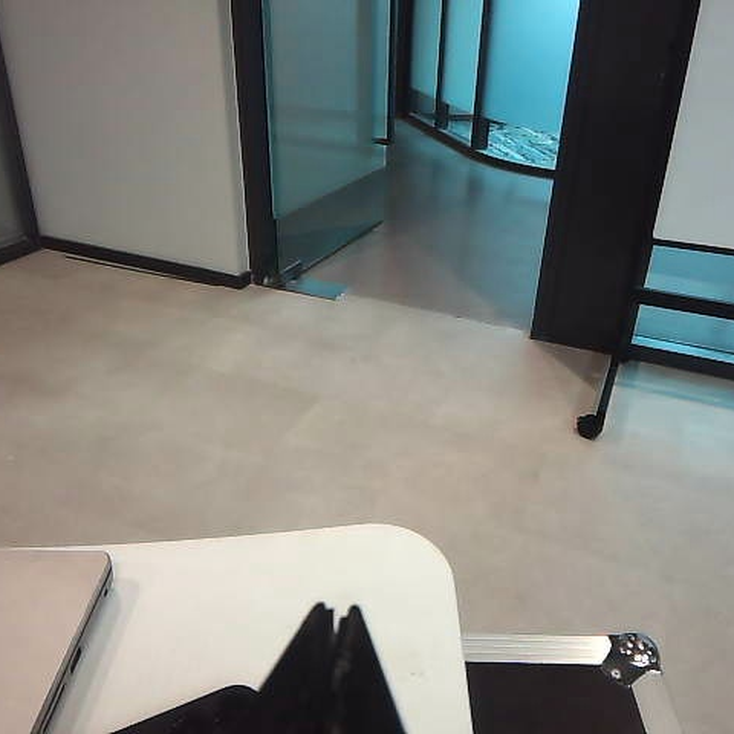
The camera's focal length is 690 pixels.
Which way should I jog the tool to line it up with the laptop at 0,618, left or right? Aligning the TCP with the laptop at 0,618 requires a shift to the left.
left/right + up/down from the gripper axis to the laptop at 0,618 To line the gripper up with the laptop at 0,618 in its own frame, it should move 19.9 centimetres to the left and 21.2 centimetres down.
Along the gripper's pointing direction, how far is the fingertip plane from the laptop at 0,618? Ignoring sideways offset, the laptop at 0,618 is ahead of the fingertips along the gripper's axis by 16.7 centimetres.
